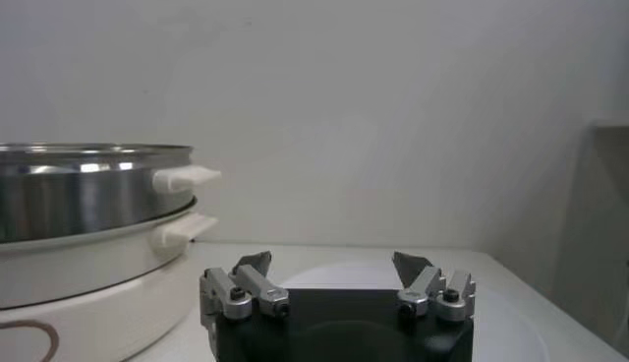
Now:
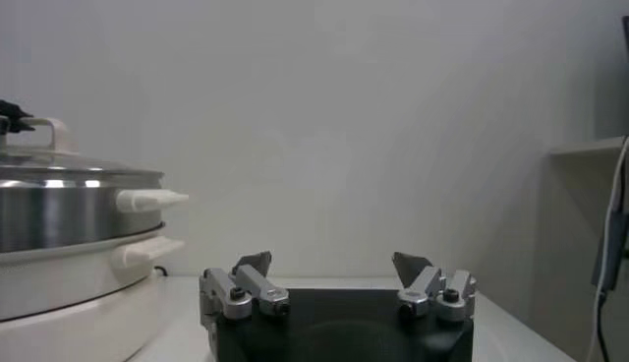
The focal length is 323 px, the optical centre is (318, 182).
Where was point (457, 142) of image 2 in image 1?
[492, 111]
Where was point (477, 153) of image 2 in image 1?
[512, 124]
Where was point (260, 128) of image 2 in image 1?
[284, 93]
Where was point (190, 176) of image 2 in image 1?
[212, 143]
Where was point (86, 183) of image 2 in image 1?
[121, 165]
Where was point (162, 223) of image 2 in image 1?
[194, 198]
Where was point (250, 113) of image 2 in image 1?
[273, 77]
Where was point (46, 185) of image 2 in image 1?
[81, 170]
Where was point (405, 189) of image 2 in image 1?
[433, 160]
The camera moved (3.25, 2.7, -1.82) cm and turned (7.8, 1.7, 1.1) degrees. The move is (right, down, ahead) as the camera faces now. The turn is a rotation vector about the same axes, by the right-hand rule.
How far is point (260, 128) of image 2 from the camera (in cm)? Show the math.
Match in image 1: (284, 93)
Lens distortion: small
With the camera's turn undone = (284, 93) rotated by (-7.8, -1.7, -1.1) degrees = (274, 139)
Shift in x = 274 − 260 = 14 px
Pixels from centre = 274 − 318 = -44 px
Depth = (focal length × move right − pixels from centre × move ahead) ÷ shift = (323 × 3.25 − (-44) × (-1.82)) ÷ 14 = (1049.75 − 80.08) ÷ 14 = 969.67 ÷ 14 = 69.3 cm
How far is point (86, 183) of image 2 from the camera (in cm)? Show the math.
Match in image 1: (121, 165)
Lens distortion: small
With the camera's turn undone = (121, 165) rotated by (-7.8, -1.7, -1.1) degrees = (107, 213)
Shift in y = 213 − 183 = 30 px
Pixels from centre = 213 − 182 = 31 px
Depth = (focal length × move down − pixels from centre × move ahead) ÷ shift = (323 × 2.7 − 31 × (-1.82)) ÷ 30 = (872.1 − (-56.42)) ÷ 30 = 928.52 ÷ 30 = 31.0 cm
